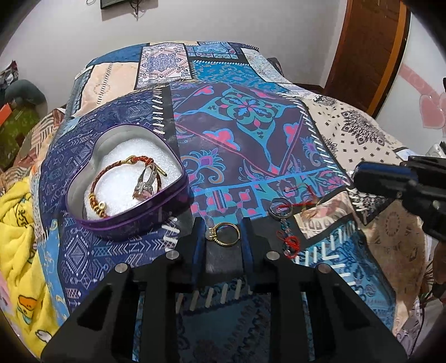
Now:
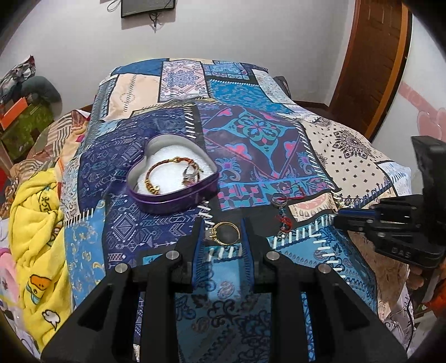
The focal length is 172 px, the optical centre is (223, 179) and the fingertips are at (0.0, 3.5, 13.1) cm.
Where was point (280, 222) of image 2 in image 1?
[283, 242]
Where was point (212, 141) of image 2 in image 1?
[185, 128]
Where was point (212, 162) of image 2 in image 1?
[178, 160]
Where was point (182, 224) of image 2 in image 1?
[141, 254]
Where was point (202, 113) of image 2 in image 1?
[175, 93]
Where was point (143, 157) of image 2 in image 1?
[90, 160]
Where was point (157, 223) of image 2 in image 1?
[110, 253]
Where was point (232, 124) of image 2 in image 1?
[213, 104]
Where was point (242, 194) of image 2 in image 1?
[226, 205]
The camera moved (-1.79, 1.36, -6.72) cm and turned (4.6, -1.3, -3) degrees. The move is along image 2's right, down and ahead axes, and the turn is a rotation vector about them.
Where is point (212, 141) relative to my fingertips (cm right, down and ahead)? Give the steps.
Same point in image 1: (185, 128)
Lens distortion: small
Corrected for the turn = (185, 128) rotated by (-4.6, 1.3, 3) degrees = (192, 141)
Disparity in x = 192 - 212 = -20 px
Pixels from centre = 192 - 223 = -31 px
Depth = (focal length * move right - pixels from centre * move ahead) / disparity = (172 * (-1.79) - (-31) * (-6.72)) / (-20) = (-307.88 - 208.32) / (-20) = -516.2 / (-20) = 25.8 cm
Right of the camera ≈ -1.8 cm
Down from the camera ≈ -5.9 cm
Offset = (right, down, depth) - fingertips = (-1.8, -5.9, 25.8) - (0.0, 3.5, 13.1) = (-1.8, -9.4, 12.7) cm
Between the fingers? no
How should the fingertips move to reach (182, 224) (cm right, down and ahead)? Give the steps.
Same point in image 1: (141, 254)
Lens distortion: too large to triangulate
Depth ≈ 16.8 cm
Right of the camera ≈ -4.2 cm
Down from the camera ≈ 4.5 cm
Offset = (right, down, depth) - fingertips = (-4.2, 4.5, 16.8) - (0.0, 3.5, 13.1) = (-4.2, 1.0, 3.7) cm
Between the fingers? no
